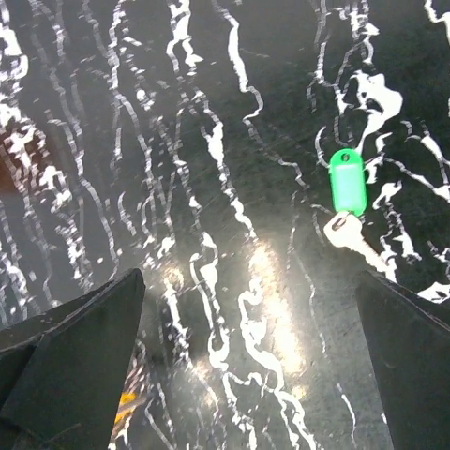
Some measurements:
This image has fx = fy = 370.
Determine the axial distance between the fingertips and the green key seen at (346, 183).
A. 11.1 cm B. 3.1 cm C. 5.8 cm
A. 11.1 cm
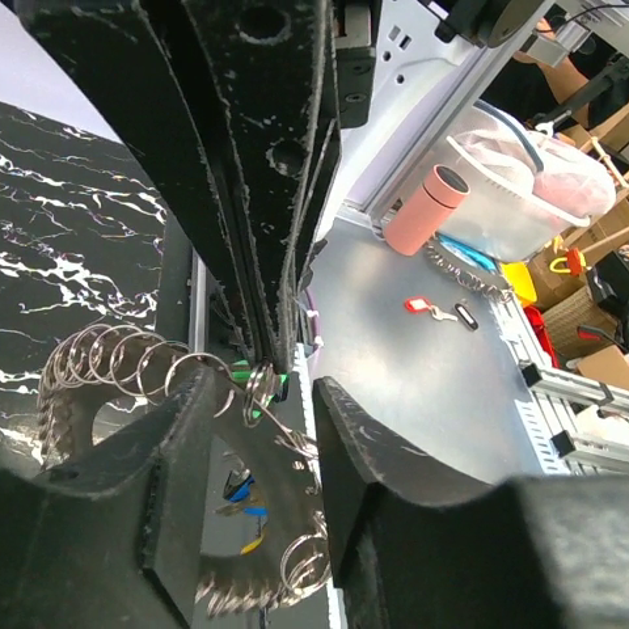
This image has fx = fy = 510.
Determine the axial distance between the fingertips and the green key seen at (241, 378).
1.3 cm
